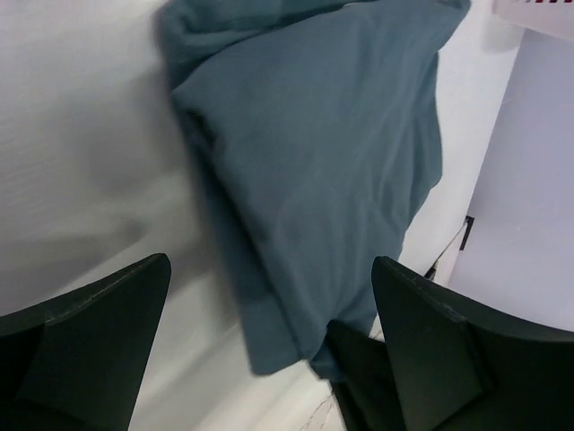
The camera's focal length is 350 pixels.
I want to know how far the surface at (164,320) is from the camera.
About 186 millimetres.
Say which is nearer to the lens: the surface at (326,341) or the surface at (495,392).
The surface at (495,392).
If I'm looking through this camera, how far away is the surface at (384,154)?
About 257 millimetres.
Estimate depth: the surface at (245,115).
About 146 millimetres.
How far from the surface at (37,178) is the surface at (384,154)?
About 213 millimetres.
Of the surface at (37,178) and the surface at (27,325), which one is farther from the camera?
The surface at (37,178).
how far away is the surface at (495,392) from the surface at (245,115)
About 124 millimetres.
